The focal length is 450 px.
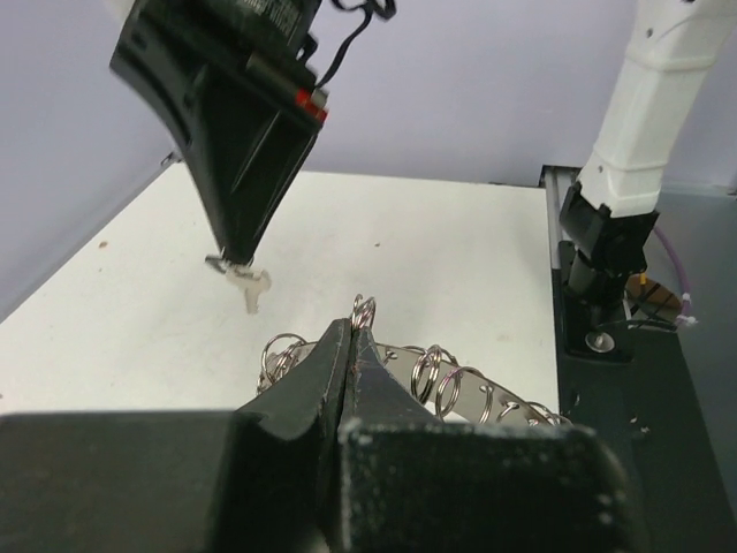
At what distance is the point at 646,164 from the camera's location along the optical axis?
15.99 inches

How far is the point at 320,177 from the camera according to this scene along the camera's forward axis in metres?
0.808

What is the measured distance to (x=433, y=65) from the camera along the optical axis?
27.67 inches

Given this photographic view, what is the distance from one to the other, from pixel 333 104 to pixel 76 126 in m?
0.416

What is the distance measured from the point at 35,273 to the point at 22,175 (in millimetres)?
145

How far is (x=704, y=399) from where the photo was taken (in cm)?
44.9

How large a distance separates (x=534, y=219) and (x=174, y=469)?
2.333 feet

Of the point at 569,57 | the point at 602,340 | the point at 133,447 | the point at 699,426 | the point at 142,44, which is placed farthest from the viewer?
the point at 569,57

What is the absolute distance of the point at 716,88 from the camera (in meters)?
0.626

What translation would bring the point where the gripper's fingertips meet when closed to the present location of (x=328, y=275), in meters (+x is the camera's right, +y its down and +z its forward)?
(-0.046, -0.025, 0.468)

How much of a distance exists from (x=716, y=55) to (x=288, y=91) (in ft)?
1.113

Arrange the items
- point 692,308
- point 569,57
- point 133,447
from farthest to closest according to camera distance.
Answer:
point 569,57 → point 692,308 → point 133,447

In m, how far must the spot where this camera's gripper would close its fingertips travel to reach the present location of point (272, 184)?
0.119

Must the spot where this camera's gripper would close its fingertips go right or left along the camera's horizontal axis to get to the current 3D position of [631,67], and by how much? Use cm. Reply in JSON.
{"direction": "right", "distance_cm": 21.9}

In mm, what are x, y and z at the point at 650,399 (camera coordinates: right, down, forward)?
(286, 118, 451)

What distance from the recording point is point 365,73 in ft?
2.416

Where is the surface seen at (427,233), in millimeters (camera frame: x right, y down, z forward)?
(91, -72, 673)

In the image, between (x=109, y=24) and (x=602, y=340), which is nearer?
(x=602, y=340)

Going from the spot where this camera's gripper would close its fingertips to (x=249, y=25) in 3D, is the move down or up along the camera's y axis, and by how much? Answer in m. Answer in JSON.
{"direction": "up", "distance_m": 0.139}

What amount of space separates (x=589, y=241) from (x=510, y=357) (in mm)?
148

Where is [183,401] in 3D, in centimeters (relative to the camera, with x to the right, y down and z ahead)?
(-19.8, 13.0, 48.8)

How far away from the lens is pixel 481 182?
82.2 cm

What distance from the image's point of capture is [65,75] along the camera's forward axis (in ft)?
2.239

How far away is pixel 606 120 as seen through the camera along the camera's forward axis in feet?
1.333

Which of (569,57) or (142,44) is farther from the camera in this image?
(569,57)

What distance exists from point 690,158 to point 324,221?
57.8 cm

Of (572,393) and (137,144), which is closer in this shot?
(572,393)
